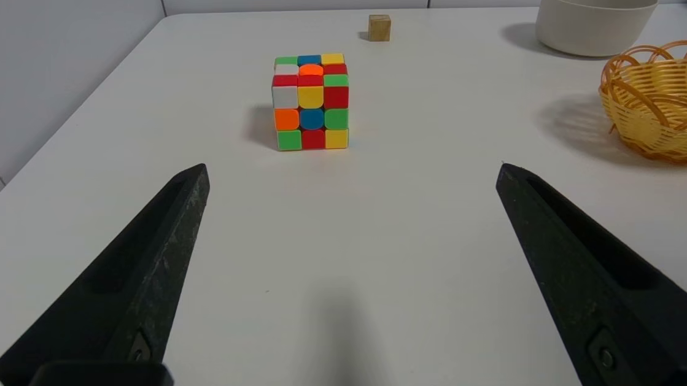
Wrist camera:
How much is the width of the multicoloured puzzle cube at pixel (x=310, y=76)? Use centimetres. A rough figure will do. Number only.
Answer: 5
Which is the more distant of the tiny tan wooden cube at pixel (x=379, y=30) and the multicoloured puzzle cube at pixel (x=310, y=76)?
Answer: tiny tan wooden cube
